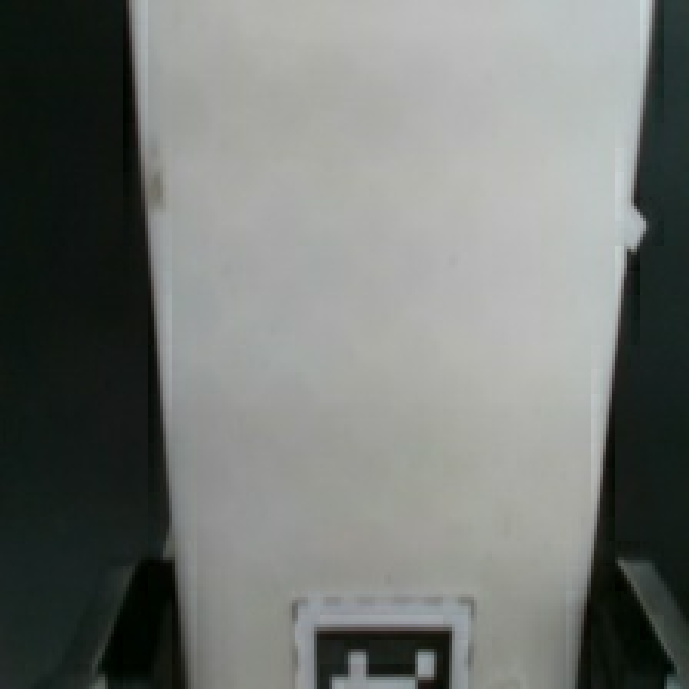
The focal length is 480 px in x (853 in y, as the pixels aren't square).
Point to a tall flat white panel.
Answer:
(379, 309)

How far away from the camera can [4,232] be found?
0.657ft

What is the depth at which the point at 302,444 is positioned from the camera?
0.229ft
